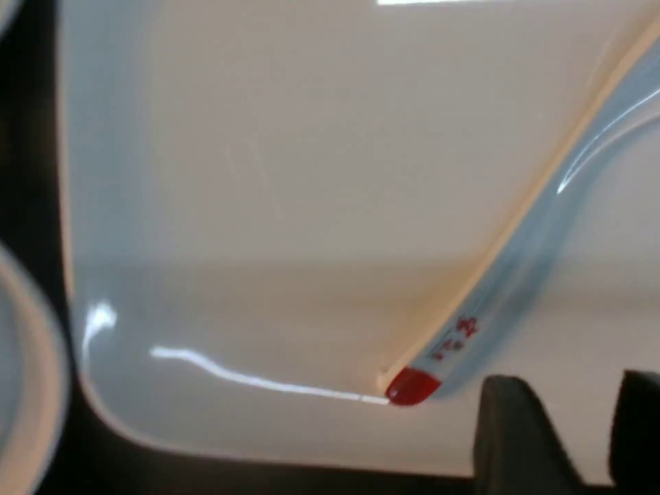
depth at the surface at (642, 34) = 19 cm
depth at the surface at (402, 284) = 22 cm
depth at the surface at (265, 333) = 23 cm
